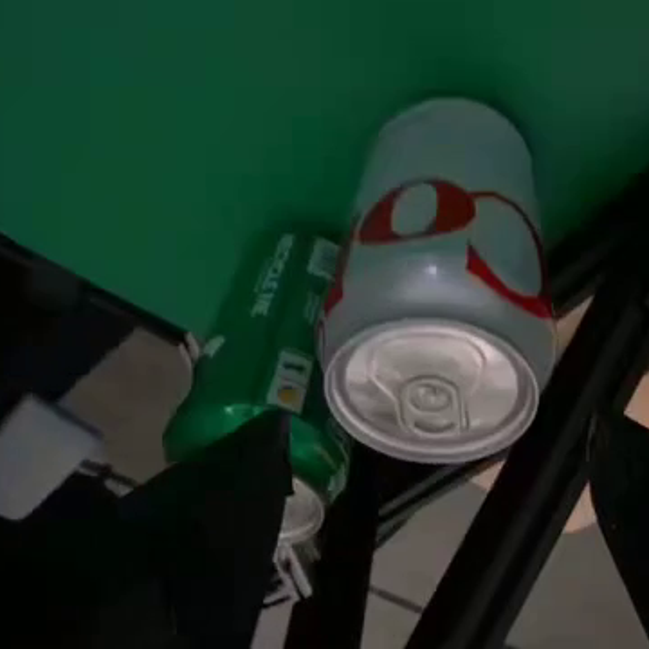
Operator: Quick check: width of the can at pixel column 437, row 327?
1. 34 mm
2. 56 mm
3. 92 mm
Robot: 2.
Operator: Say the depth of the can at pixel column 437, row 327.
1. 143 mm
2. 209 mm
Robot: 1.
